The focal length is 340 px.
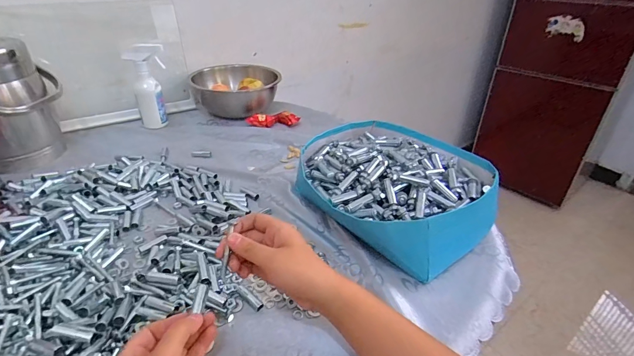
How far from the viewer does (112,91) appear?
848mm

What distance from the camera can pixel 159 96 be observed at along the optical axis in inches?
31.51

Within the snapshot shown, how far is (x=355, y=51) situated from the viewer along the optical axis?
1.302 meters

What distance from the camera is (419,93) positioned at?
205.8cm

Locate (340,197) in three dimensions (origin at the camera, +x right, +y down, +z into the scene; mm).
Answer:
(33, 27, 474)

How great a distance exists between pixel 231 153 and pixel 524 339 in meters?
1.250

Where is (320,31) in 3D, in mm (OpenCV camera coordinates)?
(11, -501, 1175)

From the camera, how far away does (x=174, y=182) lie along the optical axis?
598mm

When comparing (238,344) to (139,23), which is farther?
(139,23)

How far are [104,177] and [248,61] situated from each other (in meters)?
0.674

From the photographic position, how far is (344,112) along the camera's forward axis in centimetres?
137.3

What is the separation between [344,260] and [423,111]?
1814mm

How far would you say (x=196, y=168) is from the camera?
66.3cm

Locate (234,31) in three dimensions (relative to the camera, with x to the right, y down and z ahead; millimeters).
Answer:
(-257, -457, 1072)

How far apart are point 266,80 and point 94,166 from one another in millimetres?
477

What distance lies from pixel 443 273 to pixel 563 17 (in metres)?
1.526

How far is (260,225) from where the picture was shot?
36.4cm

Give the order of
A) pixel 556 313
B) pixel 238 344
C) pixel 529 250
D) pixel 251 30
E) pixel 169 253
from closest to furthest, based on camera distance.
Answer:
pixel 238 344 < pixel 169 253 < pixel 251 30 < pixel 556 313 < pixel 529 250

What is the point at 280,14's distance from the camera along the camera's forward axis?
1106 mm

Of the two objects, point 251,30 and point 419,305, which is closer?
point 419,305

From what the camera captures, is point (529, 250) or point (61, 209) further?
point (529, 250)

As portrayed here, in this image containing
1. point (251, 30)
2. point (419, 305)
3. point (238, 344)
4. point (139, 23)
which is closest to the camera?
point (238, 344)

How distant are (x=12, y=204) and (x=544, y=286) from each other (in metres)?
1.666
